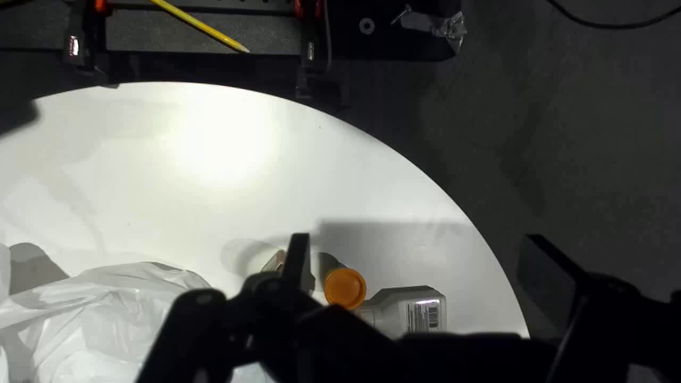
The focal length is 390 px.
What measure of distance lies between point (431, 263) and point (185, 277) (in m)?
0.316

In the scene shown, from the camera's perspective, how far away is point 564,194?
4.325ft

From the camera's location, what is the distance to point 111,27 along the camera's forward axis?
17.57 inches

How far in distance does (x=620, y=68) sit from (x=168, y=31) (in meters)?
1.434

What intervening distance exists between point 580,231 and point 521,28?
707mm

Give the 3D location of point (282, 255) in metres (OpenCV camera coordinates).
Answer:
(-0.074, 0.078, 0.494)

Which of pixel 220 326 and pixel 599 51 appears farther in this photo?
pixel 599 51

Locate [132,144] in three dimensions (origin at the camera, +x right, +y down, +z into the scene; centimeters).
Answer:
(-25.1, -5.9, 47.0)

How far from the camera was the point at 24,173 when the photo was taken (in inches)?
17.98

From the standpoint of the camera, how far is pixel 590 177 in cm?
132.5

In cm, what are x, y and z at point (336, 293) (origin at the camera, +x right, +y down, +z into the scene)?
(-0.6, 12.1, 47.1)

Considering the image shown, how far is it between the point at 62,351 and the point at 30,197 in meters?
0.186

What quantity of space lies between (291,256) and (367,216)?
0.388 meters

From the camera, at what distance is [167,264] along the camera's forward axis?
488 millimetres

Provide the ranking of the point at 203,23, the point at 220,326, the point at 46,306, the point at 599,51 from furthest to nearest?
the point at 599,51, the point at 203,23, the point at 46,306, the point at 220,326

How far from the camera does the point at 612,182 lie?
52.66 inches

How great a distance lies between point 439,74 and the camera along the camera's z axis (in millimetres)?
1230

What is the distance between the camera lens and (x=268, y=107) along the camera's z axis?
48.7 centimetres

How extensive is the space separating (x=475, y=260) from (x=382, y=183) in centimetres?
17.4

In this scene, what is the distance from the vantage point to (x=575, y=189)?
1.322m

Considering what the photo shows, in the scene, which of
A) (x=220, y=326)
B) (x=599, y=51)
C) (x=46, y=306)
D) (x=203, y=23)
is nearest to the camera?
(x=220, y=326)

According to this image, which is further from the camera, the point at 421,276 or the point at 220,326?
the point at 421,276

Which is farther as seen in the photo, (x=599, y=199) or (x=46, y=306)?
(x=599, y=199)
